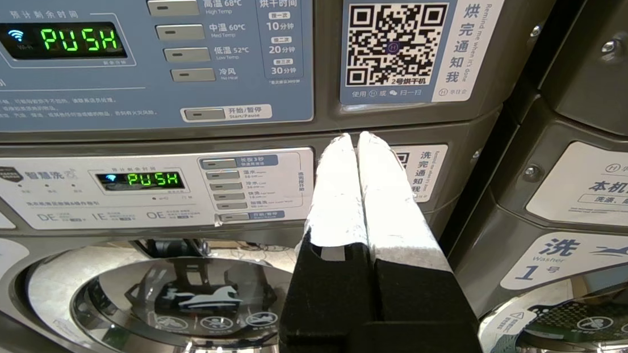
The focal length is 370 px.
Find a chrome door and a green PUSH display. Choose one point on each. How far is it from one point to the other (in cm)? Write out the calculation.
Chrome door: at (171, 294), depth: about 53.6 cm
Green PUSH display: at (78, 40), depth: about 21.6 cm
Difference across the image: about 28.1 cm
Depth difference = 53.6 - 21.6 = 32.0 cm
Total distance = sqrt(difference across the image^2 + depth difference^2) = sqrt(28.1^2 + 32.0^2) = 42.6 cm
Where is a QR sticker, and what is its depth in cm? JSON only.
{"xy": [397, 43], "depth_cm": 24.0}
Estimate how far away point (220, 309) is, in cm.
56.4
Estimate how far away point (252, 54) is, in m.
0.230
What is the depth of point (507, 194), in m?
0.386
